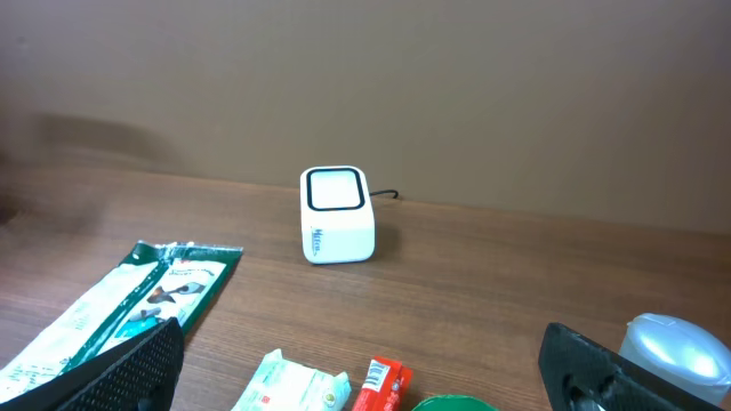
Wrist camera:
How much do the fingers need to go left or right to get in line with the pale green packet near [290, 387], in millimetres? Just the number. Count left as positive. +52
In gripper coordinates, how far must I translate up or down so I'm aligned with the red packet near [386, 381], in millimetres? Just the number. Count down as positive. +157
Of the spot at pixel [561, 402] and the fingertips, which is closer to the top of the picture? the fingertips
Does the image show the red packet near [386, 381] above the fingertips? no
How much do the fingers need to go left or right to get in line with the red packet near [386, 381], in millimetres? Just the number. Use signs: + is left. -17
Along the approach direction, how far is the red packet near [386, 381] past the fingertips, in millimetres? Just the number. 119
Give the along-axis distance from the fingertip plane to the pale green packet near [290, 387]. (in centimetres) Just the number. 11.3
